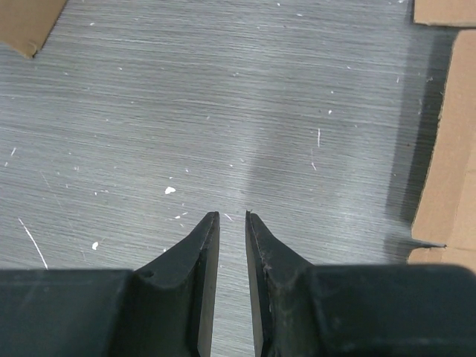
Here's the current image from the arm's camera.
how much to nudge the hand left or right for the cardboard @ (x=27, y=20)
202 millimeters left
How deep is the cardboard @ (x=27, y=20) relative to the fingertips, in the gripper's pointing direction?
222 millimeters
